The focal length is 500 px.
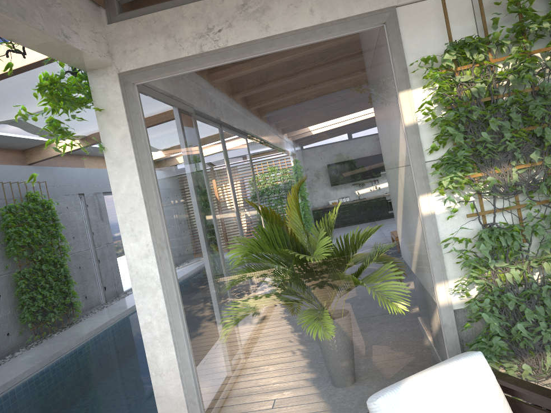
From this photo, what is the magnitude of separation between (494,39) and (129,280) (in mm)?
11158

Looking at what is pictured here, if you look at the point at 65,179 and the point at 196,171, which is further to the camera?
the point at 65,179

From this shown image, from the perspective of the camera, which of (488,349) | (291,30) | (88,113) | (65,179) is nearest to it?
(488,349)

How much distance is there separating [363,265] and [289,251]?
0.49 meters

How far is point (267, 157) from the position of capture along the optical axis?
324 cm

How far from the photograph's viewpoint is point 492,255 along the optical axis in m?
2.94

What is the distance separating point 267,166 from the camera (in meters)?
3.24

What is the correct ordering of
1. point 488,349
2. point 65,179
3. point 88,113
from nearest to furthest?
point 488,349
point 88,113
point 65,179

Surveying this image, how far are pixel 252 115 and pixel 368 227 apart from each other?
104 cm

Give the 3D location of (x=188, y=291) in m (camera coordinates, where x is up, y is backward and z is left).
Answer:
(-0.57, -3.36, 0.59)

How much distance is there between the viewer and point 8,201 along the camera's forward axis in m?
8.48

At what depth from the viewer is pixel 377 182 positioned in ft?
10.3

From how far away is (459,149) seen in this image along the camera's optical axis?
2.86 meters

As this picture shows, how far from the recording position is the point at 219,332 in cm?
335

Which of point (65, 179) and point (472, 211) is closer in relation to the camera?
point (472, 211)

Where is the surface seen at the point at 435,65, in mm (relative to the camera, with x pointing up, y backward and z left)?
(862, -3044, -980)

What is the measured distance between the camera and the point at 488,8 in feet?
9.80

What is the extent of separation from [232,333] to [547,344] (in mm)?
1930

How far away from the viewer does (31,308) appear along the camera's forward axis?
8.15 metres

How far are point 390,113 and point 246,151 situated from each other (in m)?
0.95

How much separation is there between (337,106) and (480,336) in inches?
64.4

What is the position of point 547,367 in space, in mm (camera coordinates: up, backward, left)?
(-938, -2896, -1581)
